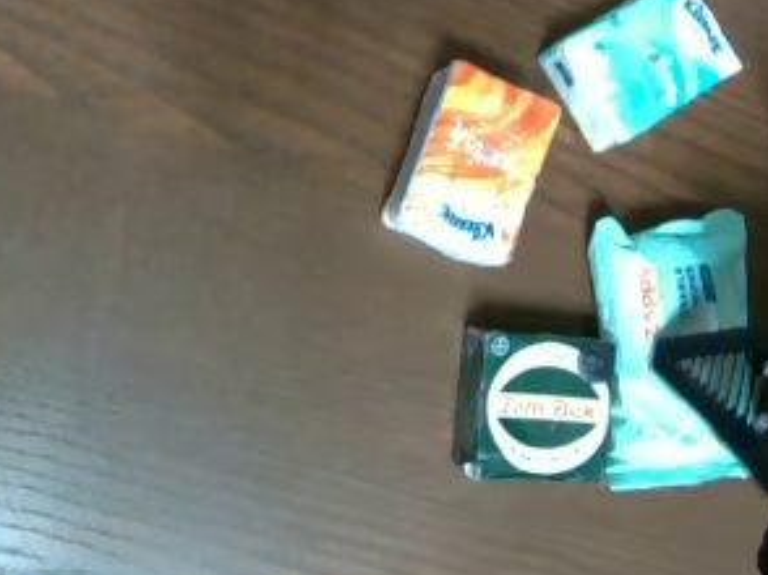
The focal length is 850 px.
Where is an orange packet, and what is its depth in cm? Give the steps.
Location: (484, 134)
Edges: (440, 250), (503, 81)
Apparent span = √((503 - 440)² + (250 - 81)²) = 180 px
Actual span ≈ 7.5 cm
Depth = focal length · actual span / apparent span = 850 · 7.5 / 180 = 35.4 cm
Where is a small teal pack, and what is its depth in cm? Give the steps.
Location: (646, 58)
Edges: (566, 107), (711, 19)
Apparent span = √((711 - 566)² + (107 - 19)²) = 170 px
Actual span ≈ 7.6 cm
Depth = focal length · actual span / apparent span = 850 · 7.6 / 170 = 38.0 cm
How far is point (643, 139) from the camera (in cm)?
40.0
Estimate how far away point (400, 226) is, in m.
0.350
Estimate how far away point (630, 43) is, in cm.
36.8
